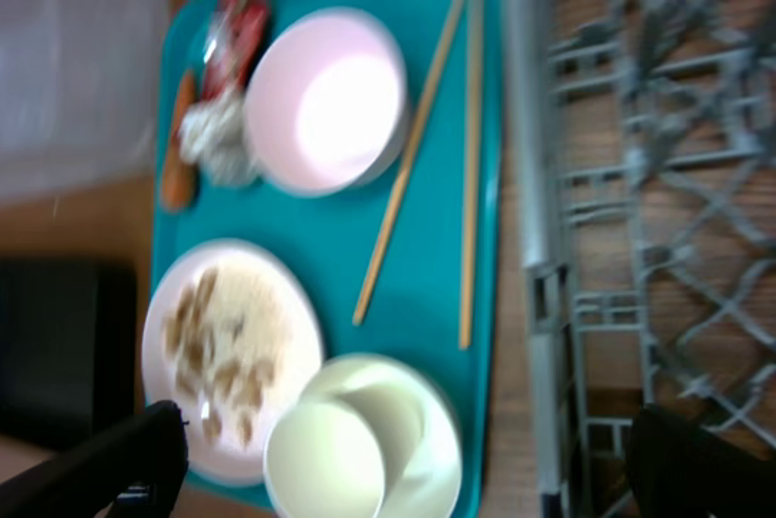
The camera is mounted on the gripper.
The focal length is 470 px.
wrist image vertical delta from the gripper's centerline to the grey rack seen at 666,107:
40 mm up
wrist image vertical delta from the gripper's centerline to the plate seen at 226,462:
234 mm down
wrist image vertical delta from the gripper's centerline to the thin chopstick seen at 430,88:
44 mm up
the plate seen at 226,462 horizontal side vs hand:
Left
fingers to the teal tray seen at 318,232 forward along the gripper's pointing direction:
260 mm
